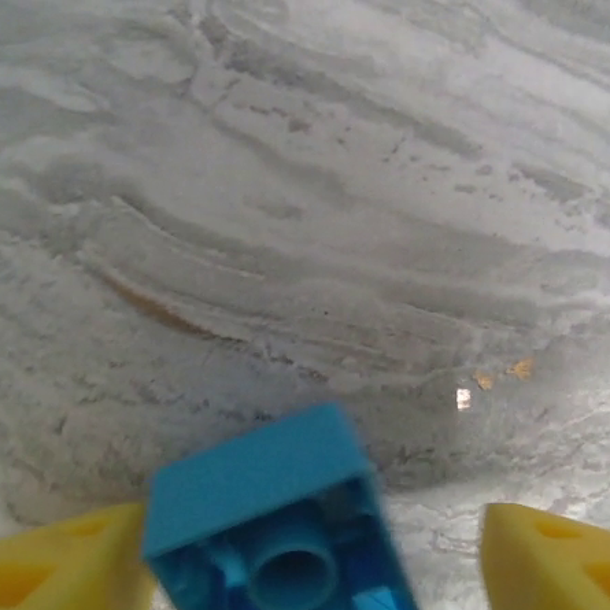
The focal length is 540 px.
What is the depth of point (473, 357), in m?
0.10
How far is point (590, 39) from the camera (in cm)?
8.0
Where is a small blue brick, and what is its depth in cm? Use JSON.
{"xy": [270, 554], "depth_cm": 7.0}
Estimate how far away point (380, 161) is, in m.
0.08
